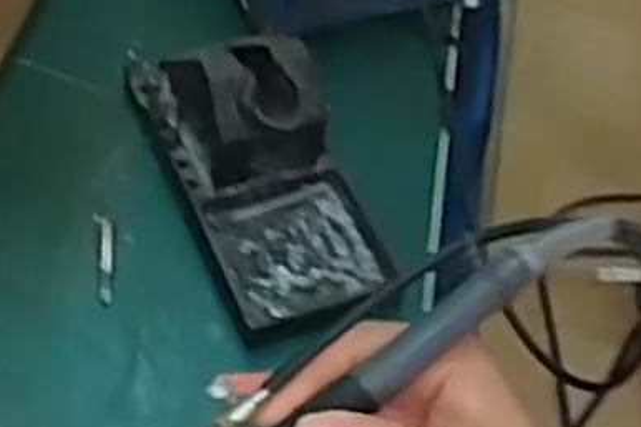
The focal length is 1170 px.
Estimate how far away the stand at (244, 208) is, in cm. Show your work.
Edge pixels: (204, 47), (323, 319)
Real span ≈ 13.0 cm
Span in pixels = √((323 - 204)² + (319 - 47)²) = 297 px
Distance = focal length × real span / span in pixels = 1170 × 13.0 / 297 = 51.2 cm
